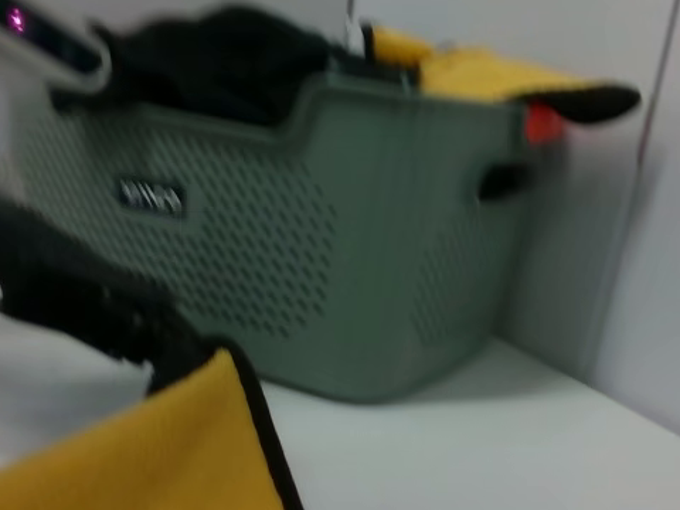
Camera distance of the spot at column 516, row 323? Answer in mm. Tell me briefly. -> It's roughly 657 mm from the lens.
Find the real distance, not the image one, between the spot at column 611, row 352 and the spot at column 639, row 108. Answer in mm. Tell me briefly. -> 167 mm
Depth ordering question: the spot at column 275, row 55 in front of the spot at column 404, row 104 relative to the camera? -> No
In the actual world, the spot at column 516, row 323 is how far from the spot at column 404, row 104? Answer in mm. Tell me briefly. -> Best guess: 261 mm.
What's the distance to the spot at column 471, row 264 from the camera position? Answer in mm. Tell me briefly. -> That's 554 mm.
